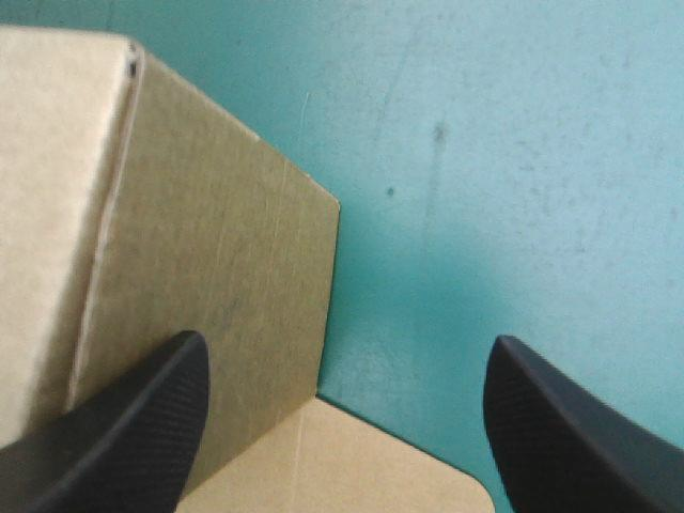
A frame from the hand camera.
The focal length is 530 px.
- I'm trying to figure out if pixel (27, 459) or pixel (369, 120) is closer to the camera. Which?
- Pixel (27, 459)
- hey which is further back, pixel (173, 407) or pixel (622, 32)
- Pixel (622, 32)
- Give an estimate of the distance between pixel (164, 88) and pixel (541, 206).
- 199 millimeters
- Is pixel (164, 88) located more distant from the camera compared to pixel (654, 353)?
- Nope
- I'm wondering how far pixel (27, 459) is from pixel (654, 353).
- 253 millimeters
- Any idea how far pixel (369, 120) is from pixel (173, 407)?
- 198 millimeters
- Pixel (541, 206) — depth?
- 253 millimeters
